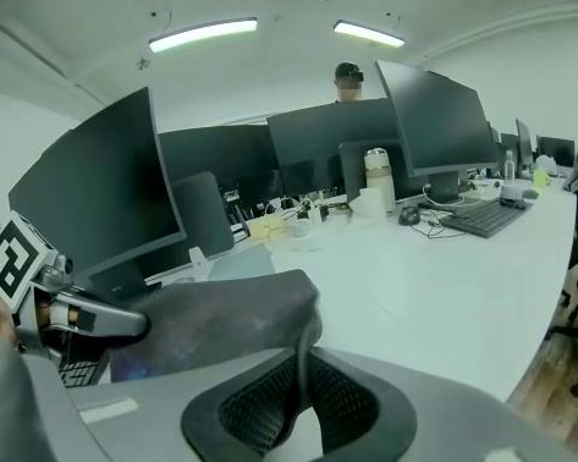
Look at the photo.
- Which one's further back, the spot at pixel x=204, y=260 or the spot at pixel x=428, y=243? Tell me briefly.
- The spot at pixel x=204, y=260, I'd say.
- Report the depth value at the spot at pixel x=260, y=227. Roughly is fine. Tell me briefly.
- I'd say 0.64 meters.
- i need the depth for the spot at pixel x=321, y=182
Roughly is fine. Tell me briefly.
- Estimated at 0.79 meters.
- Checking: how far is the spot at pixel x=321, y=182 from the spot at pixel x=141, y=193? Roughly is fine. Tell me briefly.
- Close to 0.66 meters.
